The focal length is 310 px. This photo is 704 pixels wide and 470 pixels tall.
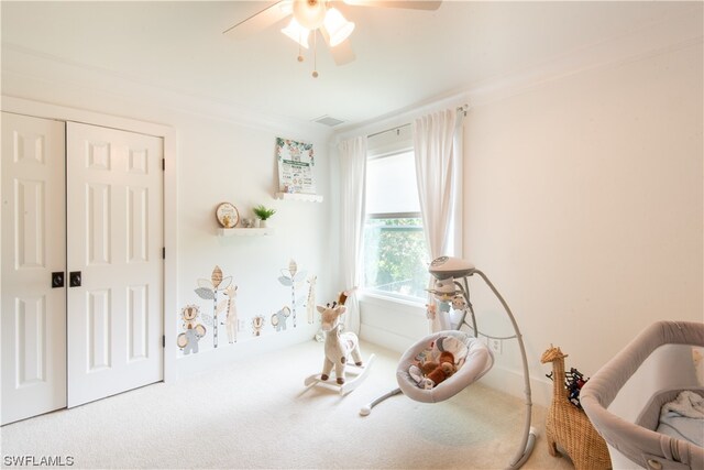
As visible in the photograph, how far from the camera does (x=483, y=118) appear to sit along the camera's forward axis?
2576mm

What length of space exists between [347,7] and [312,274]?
2686mm

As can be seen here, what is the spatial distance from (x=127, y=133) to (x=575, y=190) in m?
3.37

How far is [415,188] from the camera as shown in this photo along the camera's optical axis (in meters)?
3.16

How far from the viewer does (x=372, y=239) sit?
144 inches

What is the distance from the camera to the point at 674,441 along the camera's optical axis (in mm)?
803

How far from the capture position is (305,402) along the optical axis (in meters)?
2.33

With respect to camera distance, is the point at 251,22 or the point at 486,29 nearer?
the point at 251,22

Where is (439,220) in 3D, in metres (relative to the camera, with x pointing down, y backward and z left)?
(-0.13, -2.79, -0.79)

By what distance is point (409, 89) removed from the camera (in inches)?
103

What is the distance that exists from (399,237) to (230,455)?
7.73ft

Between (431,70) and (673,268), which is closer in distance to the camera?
(673,268)

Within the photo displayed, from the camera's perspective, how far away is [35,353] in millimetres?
2139

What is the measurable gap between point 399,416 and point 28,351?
258 centimetres

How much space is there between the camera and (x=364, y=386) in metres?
2.56

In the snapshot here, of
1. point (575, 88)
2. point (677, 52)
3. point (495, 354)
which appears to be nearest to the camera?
point (677, 52)

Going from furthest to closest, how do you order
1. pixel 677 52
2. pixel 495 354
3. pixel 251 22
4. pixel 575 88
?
pixel 495 354 → pixel 575 88 → pixel 677 52 → pixel 251 22

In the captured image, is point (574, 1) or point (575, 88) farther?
point (575, 88)

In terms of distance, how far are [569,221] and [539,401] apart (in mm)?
1323

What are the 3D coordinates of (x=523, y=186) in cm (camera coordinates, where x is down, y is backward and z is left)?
(-37, -237, -131)

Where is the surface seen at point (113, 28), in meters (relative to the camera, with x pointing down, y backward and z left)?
(-1.20, -1.79, 1.38)

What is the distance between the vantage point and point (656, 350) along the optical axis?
156 cm

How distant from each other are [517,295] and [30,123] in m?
3.69
